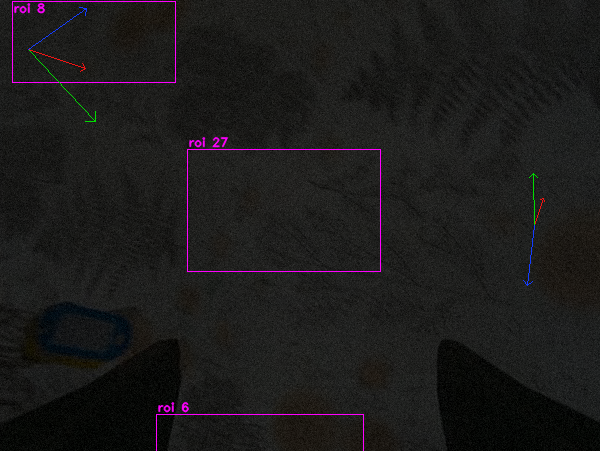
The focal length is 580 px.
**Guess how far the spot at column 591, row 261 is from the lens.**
0.264 m.

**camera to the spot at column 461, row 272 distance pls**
0.294 m.

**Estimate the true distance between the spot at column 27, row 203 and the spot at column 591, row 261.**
0.424 m.

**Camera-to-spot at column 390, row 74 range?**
0.337 m.

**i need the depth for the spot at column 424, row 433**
0.287 m.

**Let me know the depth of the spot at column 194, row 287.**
0.381 m.

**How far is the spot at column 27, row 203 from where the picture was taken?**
0.487 m.

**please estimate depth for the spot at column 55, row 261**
0.457 m.

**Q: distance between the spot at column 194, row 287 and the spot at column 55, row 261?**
0.144 m.

